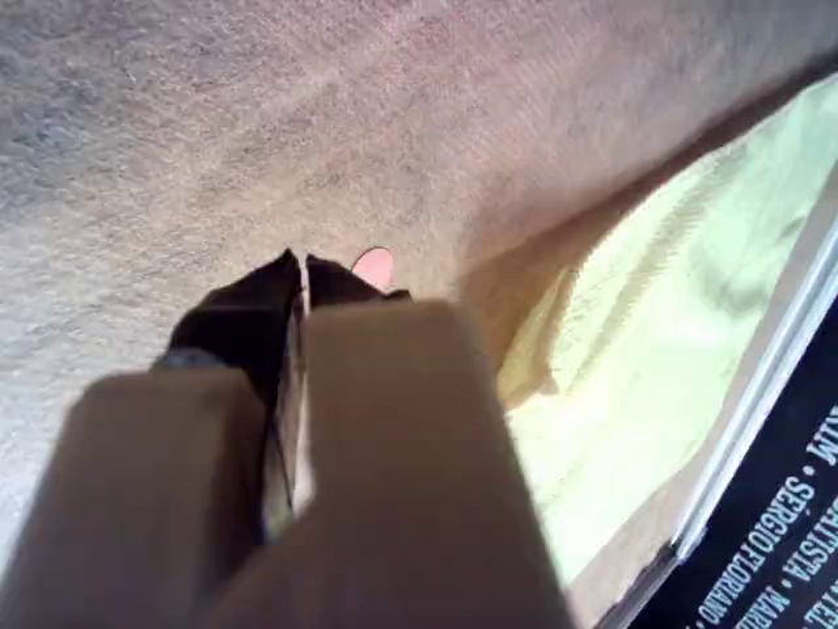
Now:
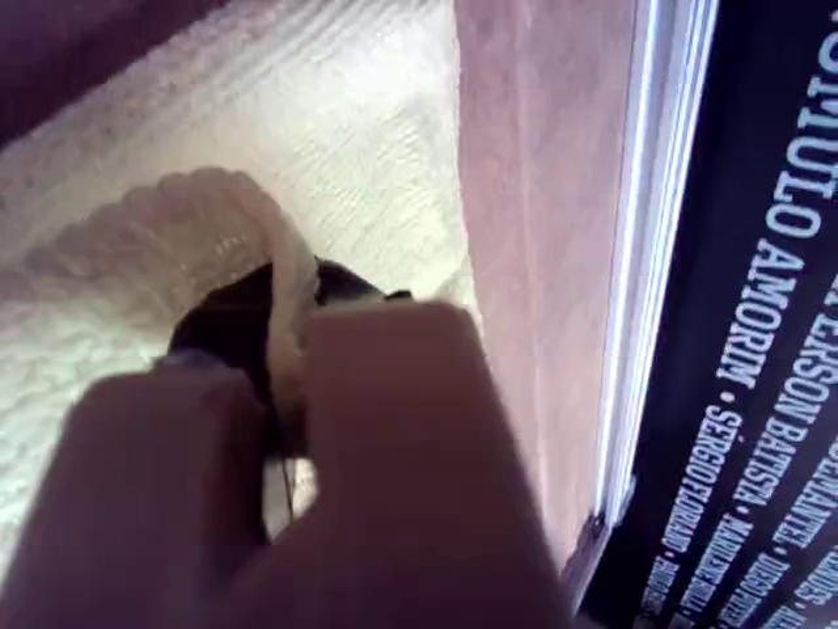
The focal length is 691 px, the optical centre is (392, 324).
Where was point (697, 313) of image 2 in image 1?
[807, 393]
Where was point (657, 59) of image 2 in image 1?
out of view
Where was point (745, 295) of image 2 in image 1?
out of view
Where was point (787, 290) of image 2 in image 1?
out of view
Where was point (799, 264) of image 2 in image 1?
out of view
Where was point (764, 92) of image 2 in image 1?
out of view
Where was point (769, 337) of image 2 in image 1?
out of view
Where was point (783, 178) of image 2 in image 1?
out of view
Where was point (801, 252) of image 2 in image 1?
out of view
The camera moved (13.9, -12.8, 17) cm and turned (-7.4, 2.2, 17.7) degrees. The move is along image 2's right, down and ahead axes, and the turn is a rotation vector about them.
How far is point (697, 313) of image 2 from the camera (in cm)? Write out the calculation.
Same point in image 1: (807, 393)
Lens distortion: small
Without the rotation = (807, 393) rotated by (7.4, -2.2, -17.7) degrees = (763, 181)
Parallax in y = 181 - 313 = -132 px
Pixels from centre = 181 - 324 = -143 px
Depth = (focal length * move down - pixels from centre * move ahead) / parallax = (691 * (-12.8) - (-143) * 17) / (-132) = (-8844.8 - (-2431)) / (-132) = -6413.8 / (-132) = 48.6 cm
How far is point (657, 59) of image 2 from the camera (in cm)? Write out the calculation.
Same point in image 1: out of view, so can't triangulate
Depth by eye ≈ 26.9 cm
